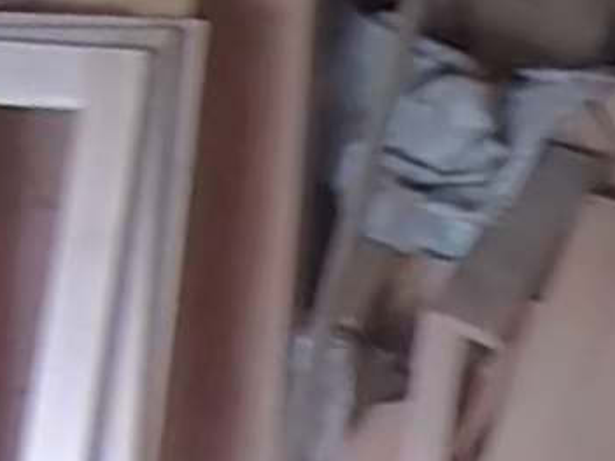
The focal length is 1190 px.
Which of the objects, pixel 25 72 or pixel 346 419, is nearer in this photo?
pixel 25 72

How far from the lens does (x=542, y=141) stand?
173.9 cm

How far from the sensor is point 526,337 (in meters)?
1.633

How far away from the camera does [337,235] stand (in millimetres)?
1683

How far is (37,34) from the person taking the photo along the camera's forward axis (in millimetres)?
1344

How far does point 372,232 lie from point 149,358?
1.224 feet

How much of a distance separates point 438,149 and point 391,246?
0.509ft

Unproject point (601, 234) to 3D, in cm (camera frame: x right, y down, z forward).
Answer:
(41.1, 0.5, 163.9)

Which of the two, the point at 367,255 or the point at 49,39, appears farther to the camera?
the point at 367,255

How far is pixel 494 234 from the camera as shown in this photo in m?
1.709

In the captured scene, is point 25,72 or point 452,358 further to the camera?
point 452,358

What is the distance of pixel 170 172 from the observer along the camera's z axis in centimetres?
143.0

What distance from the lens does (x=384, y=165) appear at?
163.7 centimetres

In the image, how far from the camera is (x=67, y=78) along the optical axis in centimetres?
134.5

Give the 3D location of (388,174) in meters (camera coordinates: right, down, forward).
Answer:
(0.112, -0.078, 1.642)

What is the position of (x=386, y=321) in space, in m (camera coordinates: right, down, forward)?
(0.119, 0.136, 1.782)

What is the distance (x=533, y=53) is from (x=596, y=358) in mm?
740

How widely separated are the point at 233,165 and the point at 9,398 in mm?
450

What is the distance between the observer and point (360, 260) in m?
1.702

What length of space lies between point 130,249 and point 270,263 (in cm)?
30.0

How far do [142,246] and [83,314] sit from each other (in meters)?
0.123
